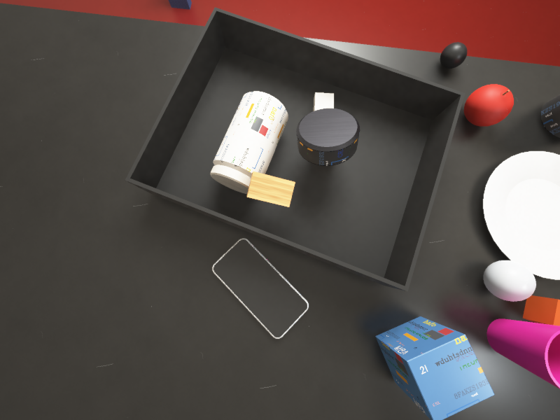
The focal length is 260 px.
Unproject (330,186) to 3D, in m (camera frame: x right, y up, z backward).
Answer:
(0.082, 0.039, -0.433)

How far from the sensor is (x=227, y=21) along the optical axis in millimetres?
419

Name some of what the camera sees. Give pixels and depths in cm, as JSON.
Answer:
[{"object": "block", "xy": [270, 189], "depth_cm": 34.9}, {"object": "box", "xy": [435, 367], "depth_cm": 29.7}, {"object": "ball", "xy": [453, 55], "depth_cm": 44.5}]

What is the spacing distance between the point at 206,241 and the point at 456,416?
44.5 centimetres

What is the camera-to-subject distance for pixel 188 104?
43.1 centimetres

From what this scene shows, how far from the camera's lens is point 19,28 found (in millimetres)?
485

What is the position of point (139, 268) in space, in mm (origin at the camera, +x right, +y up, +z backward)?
(-218, -91, -409)

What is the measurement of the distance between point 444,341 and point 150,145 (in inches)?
17.84

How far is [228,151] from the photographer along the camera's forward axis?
0.36m

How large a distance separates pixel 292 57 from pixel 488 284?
0.46 metres

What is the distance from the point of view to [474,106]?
1.384 feet

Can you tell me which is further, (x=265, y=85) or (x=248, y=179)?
(x=265, y=85)

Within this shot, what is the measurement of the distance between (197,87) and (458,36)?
164.5 centimetres

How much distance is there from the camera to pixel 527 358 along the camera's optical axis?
324 millimetres

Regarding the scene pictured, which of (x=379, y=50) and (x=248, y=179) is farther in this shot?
(x=379, y=50)

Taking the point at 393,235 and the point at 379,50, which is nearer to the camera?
the point at 393,235

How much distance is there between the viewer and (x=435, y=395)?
0.957 ft

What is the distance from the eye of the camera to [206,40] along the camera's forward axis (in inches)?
16.18
